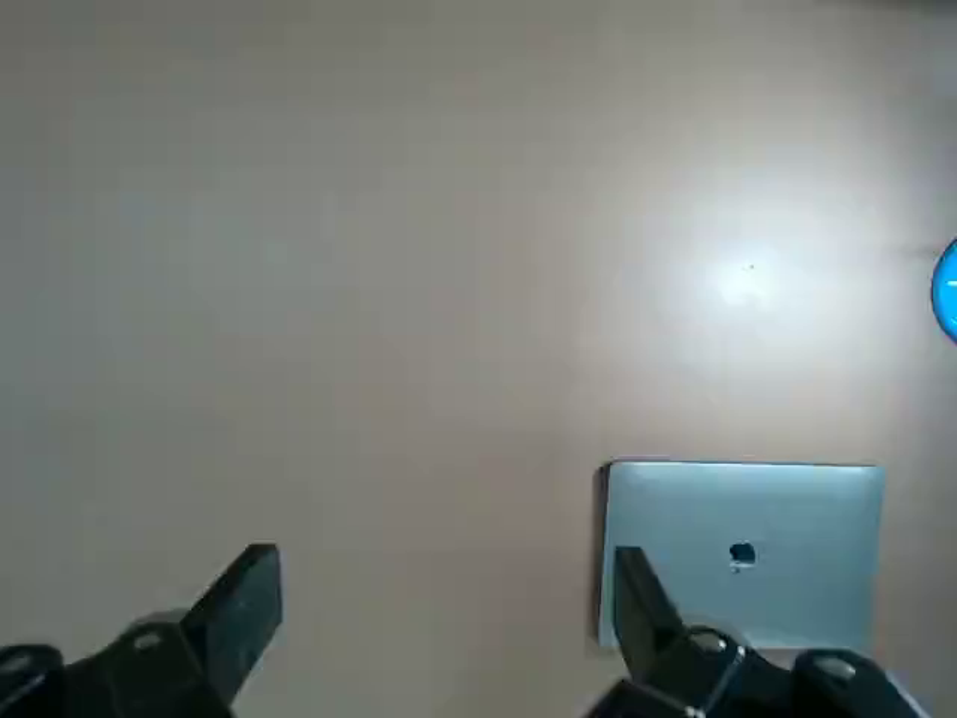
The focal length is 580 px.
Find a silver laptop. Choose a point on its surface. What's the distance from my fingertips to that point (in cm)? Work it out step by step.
Where the fingertips would meet: pixel (450, 555), depth ≈ 15.6 cm
Silver laptop: pixel (763, 549), depth ≈ 62.5 cm
Forward = object depth - fingertip depth = 62.5 - 15.6 = 46.9 cm
Right of the fingertips ≈ 31.4 cm
Down from the fingertips ≈ 14.8 cm
Straight-line distance = sqrt(forward^2 + right^2 + down^2) = sqrt(46.9^2 + 31.4^2 + 14.8^2) = 58.3 cm
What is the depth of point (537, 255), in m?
0.60
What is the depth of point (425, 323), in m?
0.60
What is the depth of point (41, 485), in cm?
61.1
